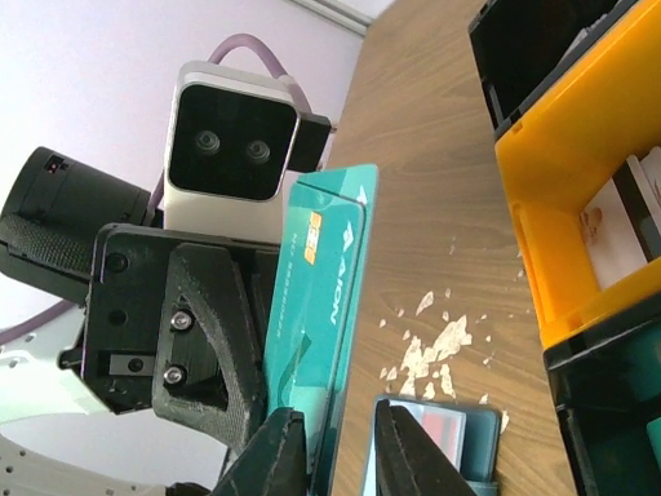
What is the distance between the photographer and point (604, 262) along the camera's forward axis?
0.266 m

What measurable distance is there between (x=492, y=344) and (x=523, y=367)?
0.115 feet

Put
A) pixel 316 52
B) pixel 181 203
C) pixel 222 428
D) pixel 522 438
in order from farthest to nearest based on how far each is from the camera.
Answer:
pixel 316 52 → pixel 522 438 → pixel 181 203 → pixel 222 428

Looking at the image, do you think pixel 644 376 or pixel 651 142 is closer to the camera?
pixel 644 376

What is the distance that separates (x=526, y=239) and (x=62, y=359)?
11.02 inches

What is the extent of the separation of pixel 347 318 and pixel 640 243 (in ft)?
0.690

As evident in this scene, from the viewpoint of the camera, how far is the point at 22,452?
0.442 m

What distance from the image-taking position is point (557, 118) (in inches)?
9.63

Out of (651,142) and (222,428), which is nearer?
(222,428)

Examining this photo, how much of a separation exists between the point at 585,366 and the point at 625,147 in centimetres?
12.8

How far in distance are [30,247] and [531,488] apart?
0.300 metres

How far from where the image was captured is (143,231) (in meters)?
0.185

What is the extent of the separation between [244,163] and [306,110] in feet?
0.110

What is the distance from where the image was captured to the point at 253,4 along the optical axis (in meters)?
0.844

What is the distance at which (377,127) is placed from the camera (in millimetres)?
678

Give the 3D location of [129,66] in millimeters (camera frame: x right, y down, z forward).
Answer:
(-308, -278, 782)

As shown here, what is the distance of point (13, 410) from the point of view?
32.9 centimetres

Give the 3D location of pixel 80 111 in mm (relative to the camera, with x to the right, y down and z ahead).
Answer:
(-373, -203, 760)

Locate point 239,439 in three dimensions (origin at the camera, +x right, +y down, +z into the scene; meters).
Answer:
(-0.024, 0.050, 0.131)

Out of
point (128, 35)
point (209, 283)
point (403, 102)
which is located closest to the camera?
point (209, 283)

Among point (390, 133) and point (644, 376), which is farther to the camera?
point (390, 133)

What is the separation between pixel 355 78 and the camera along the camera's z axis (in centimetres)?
83.5

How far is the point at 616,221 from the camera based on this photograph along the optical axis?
261mm
